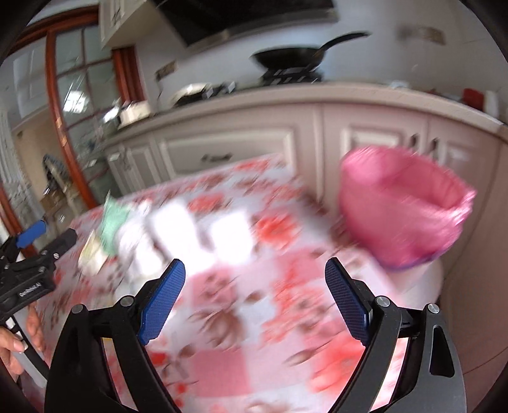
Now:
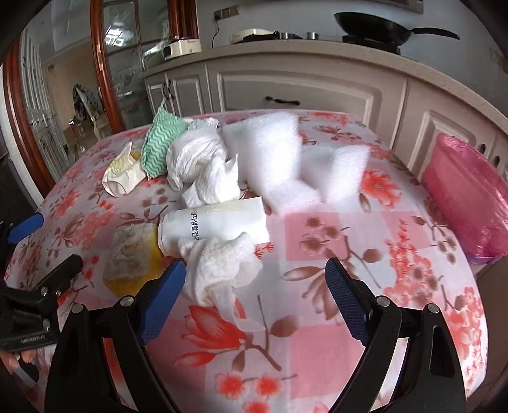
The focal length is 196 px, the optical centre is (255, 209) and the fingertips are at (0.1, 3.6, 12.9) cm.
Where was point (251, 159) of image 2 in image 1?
[165, 239]
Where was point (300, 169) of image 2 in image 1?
[200, 239]
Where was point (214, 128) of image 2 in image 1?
[142, 216]
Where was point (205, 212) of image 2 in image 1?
[137, 283]
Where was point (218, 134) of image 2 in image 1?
[144, 220]
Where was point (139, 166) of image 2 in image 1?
[101, 250]
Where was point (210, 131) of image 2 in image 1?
[139, 219]
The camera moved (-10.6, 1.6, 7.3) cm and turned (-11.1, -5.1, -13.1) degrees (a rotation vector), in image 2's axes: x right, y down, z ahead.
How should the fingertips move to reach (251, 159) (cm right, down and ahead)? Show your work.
Same point in image 1: (165, 239)
Lens distortion: too large to triangulate
Depth by eye ≈ 18.5 cm
Right of the camera = (x − centre x) × depth ÷ focal length = (251 − 255) × 18.5 ÷ 196 = -0.4 cm
Down from the camera = (y − centre y) × depth ÷ focal length = (159 − 209) × 18.5 ÷ 196 = -4.7 cm
Offset = (right, down, depth) − fingertips = (-0.4, -4.7, 18.5) − (0.1, 3.6, 12.9) = (-0.5, -8.3, 5.6) cm
Between the fingers? no
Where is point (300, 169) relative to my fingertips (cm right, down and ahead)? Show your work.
Same point in image 1: (200, 239)
Lens distortion: small
With the camera's turn undone = (200, 239) rotated by (11.1, 5.1, 13.1) degrees = (218, 190)
Disparity in x = 218 − 300 = -82 px
Pixels from centre = 218 − 255 = -37 px
Depth = (focal length × move right − pixels from centre × move ahead) ÷ disparity = (196 × (-10.6) − (-37) × 7.3) ÷ (-82) = (-2077.6 − (-270.1)) ÷ (-82) = -1807.5 ÷ (-82) = 22.0 cm
Right of the camera ≈ 5.3 cm
Down from the camera ≈ -4.7 cm
Offset = (right, down, depth) − fingertips = (5.3, -4.7, 22.0) − (0.1, 3.6, 12.9) = (5.2, -8.3, 9.1) cm
Between the fingers? no
